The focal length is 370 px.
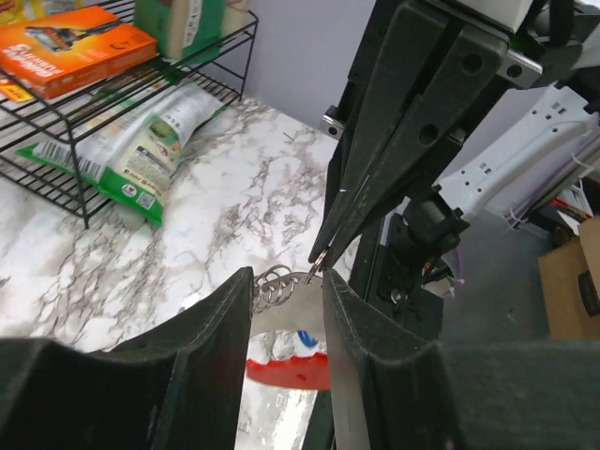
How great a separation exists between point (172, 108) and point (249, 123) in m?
0.232

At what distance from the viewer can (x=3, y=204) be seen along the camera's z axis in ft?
1.495

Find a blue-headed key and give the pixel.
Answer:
[305,339]

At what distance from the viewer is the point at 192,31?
484 millimetres

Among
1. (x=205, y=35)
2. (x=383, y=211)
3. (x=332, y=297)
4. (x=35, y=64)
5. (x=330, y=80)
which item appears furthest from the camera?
(x=330, y=80)

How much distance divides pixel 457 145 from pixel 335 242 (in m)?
0.084

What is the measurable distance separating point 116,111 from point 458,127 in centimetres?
43.6

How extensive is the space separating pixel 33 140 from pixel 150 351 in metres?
0.552

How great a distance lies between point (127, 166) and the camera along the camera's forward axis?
46.6cm

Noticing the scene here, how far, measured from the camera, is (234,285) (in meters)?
0.119

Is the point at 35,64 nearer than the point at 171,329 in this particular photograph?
No

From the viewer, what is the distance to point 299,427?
0.413 meters

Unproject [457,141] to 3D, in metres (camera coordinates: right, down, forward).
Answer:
(0.081, -0.047, 0.192)

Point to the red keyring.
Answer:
(285, 369)

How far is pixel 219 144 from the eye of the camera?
2.175 feet

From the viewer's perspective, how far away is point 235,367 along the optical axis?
0.104 meters

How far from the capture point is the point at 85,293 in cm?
42.4

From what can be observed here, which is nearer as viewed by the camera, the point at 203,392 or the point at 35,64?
the point at 203,392

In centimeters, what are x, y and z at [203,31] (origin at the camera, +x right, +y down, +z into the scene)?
(-13.7, -27.4, 50.4)
